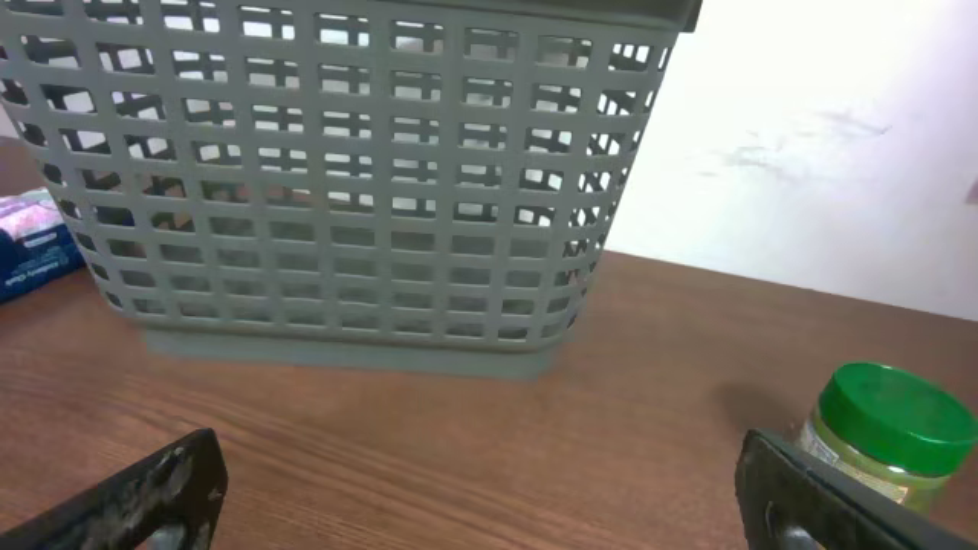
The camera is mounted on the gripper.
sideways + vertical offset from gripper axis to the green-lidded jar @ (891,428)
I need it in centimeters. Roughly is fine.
Right by 21 centimeters and down by 11 centimeters.

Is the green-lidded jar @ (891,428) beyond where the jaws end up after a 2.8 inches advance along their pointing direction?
Yes.

